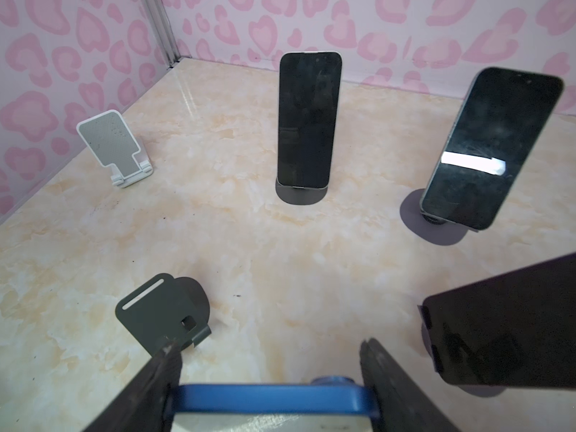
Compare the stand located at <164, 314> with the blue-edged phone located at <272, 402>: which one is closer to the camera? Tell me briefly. The blue-edged phone, it seems.
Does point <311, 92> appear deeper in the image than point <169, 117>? no
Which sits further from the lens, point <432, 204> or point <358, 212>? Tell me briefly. Point <358, 212> is farther.
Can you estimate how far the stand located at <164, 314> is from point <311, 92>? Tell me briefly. Estimated: 0.274 m.
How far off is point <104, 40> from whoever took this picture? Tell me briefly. About 0.520 m.
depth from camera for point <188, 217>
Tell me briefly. About 0.363 m from the camera.
